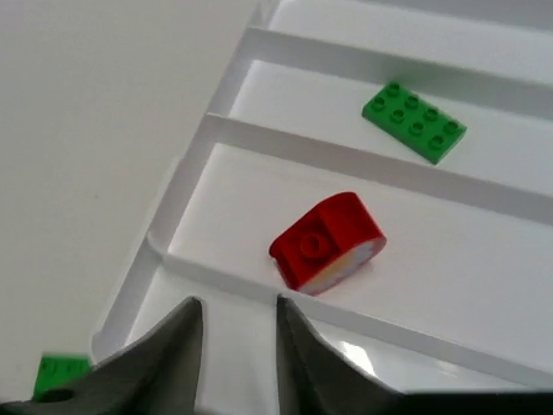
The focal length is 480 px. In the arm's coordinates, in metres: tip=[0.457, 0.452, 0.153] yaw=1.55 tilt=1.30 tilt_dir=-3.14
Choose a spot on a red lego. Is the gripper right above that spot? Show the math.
Red lego: pixel (335, 238)
Going straight down, the gripper lands at: (267, 382)
Offset right in the image ≈ 0.039 m
Offset up in the image ≈ 0.067 m
Image right, in the arm's axes = (cos(yaw), sin(yaw)) = (cos(1.55), sin(1.55)) = (0.021, 1.000)
Image up, in the arm's axes = (-sin(yaw), cos(yaw)) = (-1.000, 0.021)
Move = offset right × image right + offset up × image up = 0.039 × (0.021, 1.000) + 0.067 × (-1.000, 0.021) = (-0.066, 0.040) m
New position = tip + move = (0.457, 0.452) + (-0.066, 0.040) = (0.391, 0.492) m
Length of the move = √((-0.066)² + 0.040²) = 0.077 m
Lined up (within 0.02 m)? 0.077 ≥ 0.02, so no
